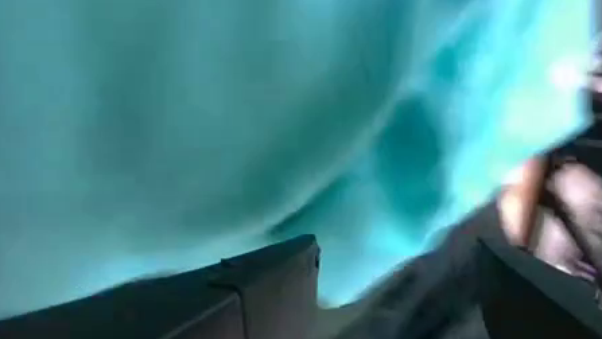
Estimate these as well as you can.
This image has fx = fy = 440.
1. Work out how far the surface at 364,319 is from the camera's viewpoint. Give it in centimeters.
29.1
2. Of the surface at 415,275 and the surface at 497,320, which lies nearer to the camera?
surface at 497,320
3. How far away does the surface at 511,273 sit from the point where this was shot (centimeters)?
7.8
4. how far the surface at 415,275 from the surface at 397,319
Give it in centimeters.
3.7
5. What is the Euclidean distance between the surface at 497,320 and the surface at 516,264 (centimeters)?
1.4
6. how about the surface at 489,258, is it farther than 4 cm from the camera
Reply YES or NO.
YES
